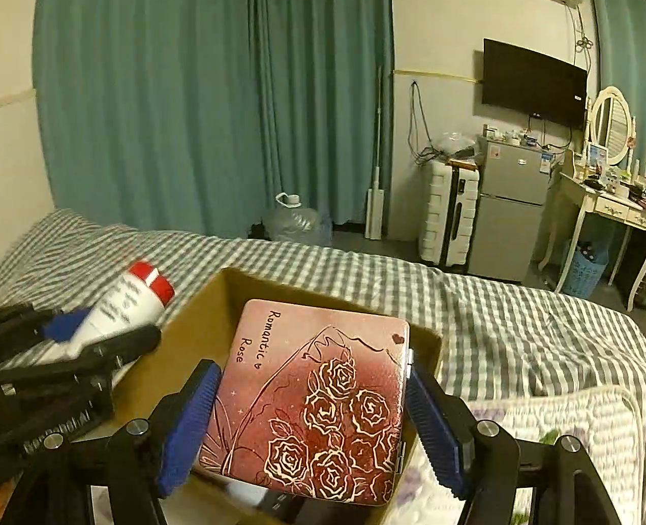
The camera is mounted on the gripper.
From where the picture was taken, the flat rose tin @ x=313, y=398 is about 0.098 m away.
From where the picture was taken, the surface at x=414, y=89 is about 1.667 m away.
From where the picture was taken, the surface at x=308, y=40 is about 1.713 m away.
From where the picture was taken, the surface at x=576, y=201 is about 1.292 m away.
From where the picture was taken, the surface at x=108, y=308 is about 0.144 m away.
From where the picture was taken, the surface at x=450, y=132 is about 1.705 m away.
